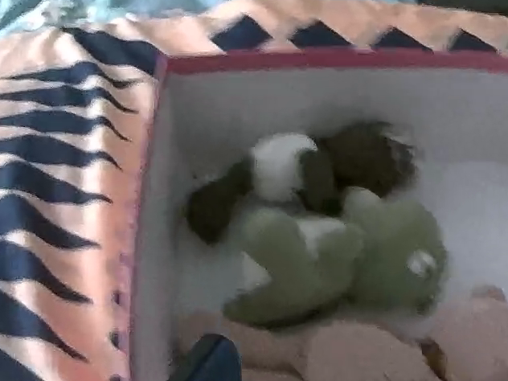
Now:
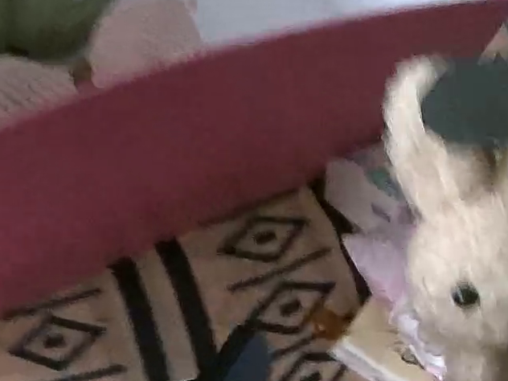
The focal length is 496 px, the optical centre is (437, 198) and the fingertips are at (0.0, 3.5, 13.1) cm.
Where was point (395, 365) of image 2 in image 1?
out of view
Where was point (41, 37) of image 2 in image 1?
[380, 294]
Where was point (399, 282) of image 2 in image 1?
out of view
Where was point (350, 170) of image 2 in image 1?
out of view
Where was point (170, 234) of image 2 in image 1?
out of view
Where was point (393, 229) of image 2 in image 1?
out of view
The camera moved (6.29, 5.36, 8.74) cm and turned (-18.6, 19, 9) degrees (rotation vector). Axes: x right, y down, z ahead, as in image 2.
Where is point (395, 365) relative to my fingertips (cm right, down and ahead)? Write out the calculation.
Match in image 1: out of view, so can't triangulate
Depth ~ 17.9 cm
Right of the camera ~ -1.6 cm
Down from the camera ~ 6.3 cm
Offset = (right, down, depth) - fingertips = (-1.6, 6.3, 17.9) - (0.0, 3.5, 13.1) = (-1.6, 2.8, 4.8) cm
Between the fingers? no
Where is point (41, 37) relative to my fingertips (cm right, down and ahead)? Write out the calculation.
Match in image 1: (380, 294)
Lens distortion: too large to triangulate
Depth ~ 16.1 cm
Right of the camera ~ -17.9 cm
Down from the camera ~ -7.3 cm
Offset = (right, down, depth) - fingertips = (-17.9, -7.3, 16.1) - (0.0, 3.5, 13.1) = (-17.9, -10.8, 3.0) cm
Between the fingers? no
